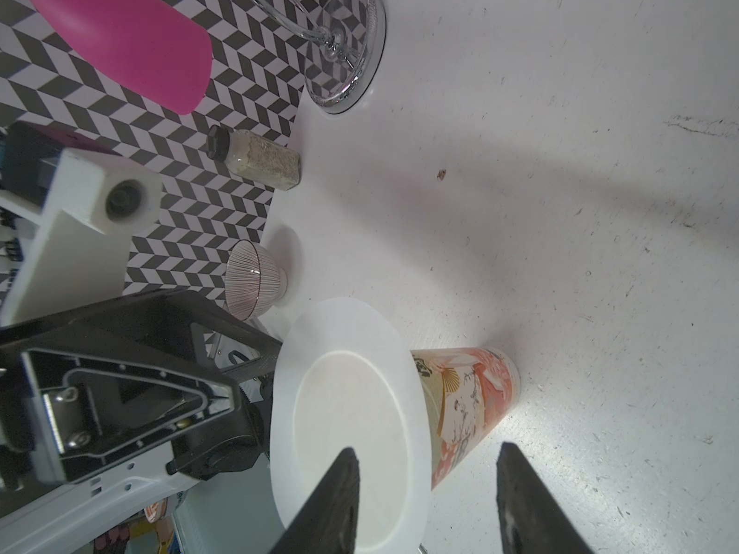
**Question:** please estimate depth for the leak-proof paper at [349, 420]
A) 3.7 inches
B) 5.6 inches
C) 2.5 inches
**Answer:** B)

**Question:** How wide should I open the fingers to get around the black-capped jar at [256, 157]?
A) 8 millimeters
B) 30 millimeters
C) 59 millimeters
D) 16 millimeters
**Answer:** C)

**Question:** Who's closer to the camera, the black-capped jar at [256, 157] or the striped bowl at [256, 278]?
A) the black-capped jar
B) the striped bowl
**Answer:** A)

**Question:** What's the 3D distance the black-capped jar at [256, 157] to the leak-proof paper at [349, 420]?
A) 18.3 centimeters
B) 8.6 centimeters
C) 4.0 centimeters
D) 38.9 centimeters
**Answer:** D)

